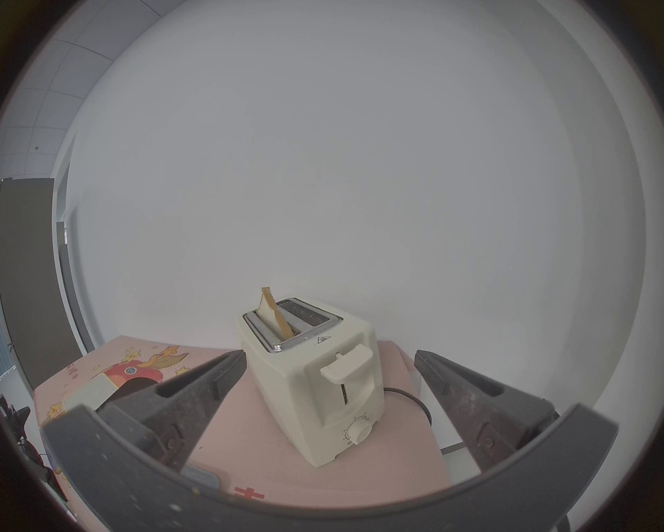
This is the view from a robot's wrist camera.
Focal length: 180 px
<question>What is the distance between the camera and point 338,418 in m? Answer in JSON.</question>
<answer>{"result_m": 0.143}</answer>
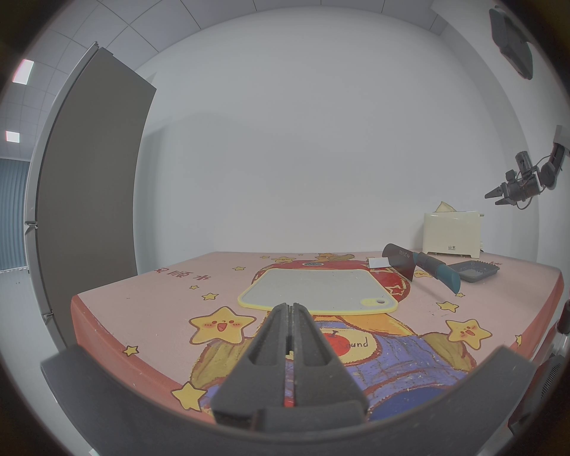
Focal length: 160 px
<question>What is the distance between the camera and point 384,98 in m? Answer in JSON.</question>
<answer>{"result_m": 0.490}</answer>
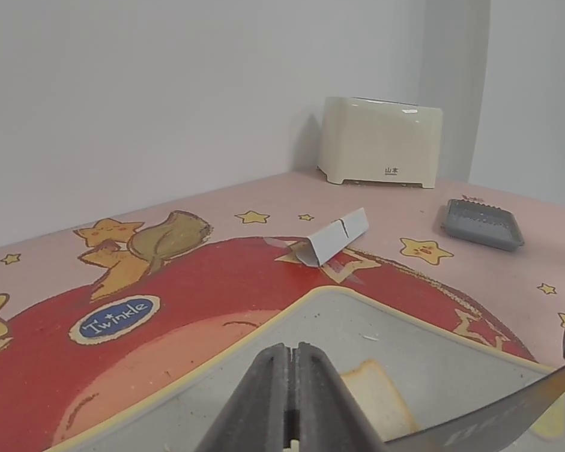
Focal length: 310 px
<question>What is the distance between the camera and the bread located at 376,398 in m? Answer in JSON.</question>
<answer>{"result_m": 0.148}</answer>
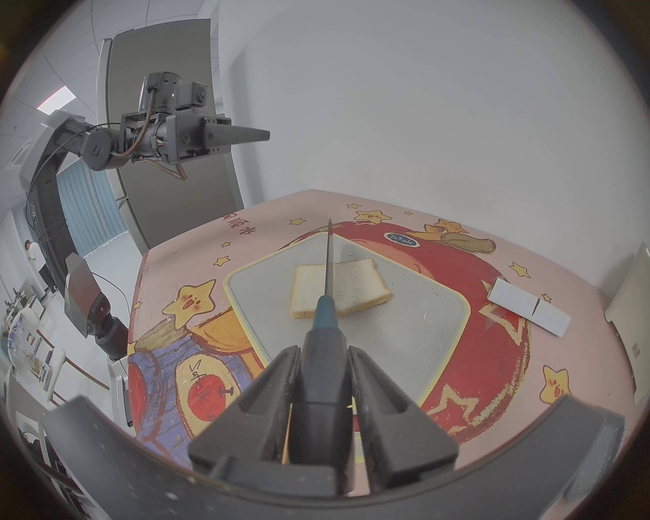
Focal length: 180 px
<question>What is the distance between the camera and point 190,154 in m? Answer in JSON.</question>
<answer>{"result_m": 0.139}</answer>
